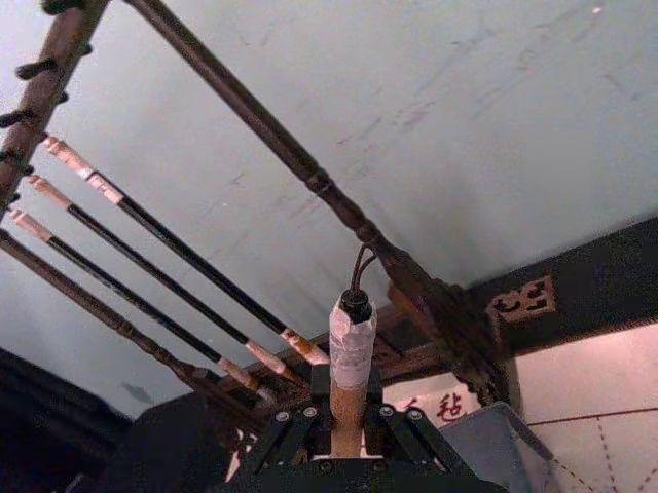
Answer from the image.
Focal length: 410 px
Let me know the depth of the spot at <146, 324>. It's 60.9 cm away.
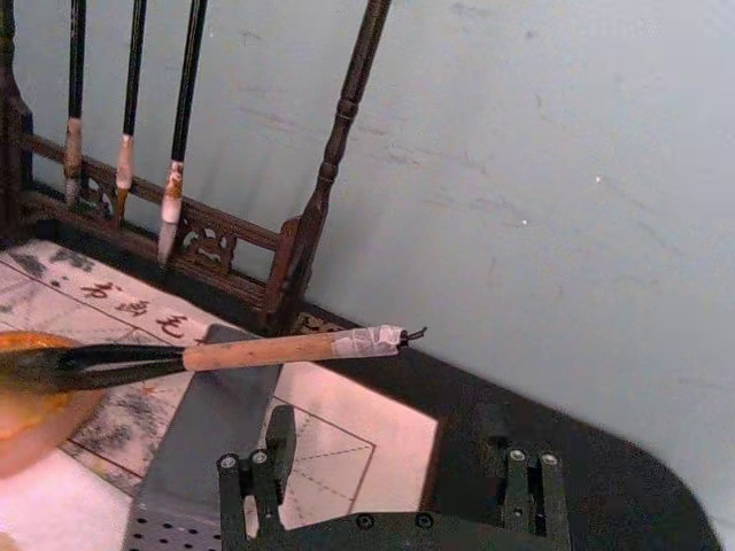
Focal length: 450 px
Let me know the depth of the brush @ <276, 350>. It's 22.5 cm away.
